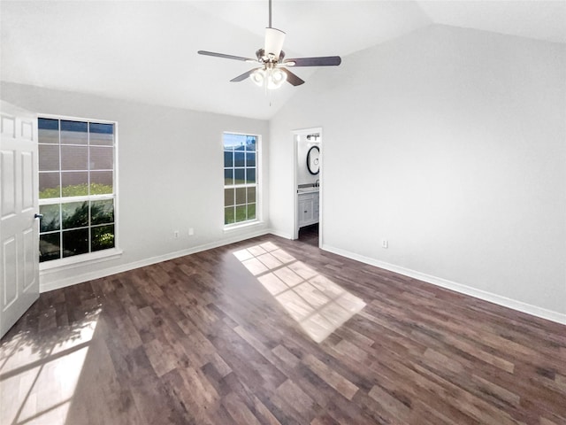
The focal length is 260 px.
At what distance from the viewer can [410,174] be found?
363 cm

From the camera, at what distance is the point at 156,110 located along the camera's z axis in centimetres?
406

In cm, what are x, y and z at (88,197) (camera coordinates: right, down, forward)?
(-270, -20, 368)

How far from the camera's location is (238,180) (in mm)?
5469

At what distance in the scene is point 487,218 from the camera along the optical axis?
9.93 feet

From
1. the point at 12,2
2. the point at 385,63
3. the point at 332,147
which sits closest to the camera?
the point at 12,2

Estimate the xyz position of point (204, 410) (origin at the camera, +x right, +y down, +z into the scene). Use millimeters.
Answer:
(-500, 1262, 1688)

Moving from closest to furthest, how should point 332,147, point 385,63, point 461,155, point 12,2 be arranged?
point 12,2
point 461,155
point 385,63
point 332,147

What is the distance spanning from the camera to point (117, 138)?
3736 millimetres

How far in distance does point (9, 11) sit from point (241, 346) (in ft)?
11.8

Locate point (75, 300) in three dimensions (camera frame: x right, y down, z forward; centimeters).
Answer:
(-240, 102, 306)

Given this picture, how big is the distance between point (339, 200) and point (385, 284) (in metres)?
1.61

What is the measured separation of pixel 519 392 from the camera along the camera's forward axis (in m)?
1.82

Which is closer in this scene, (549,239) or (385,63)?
(549,239)

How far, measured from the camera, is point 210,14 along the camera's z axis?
9.88 feet

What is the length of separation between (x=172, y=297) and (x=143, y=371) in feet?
3.89

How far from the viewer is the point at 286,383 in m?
1.89

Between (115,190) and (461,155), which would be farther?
(115,190)

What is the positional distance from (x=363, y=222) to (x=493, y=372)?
248 cm

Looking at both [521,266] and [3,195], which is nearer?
[3,195]

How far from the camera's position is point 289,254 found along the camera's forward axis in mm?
4602

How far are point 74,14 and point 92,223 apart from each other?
2.53 meters

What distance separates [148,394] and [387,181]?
11.9 ft
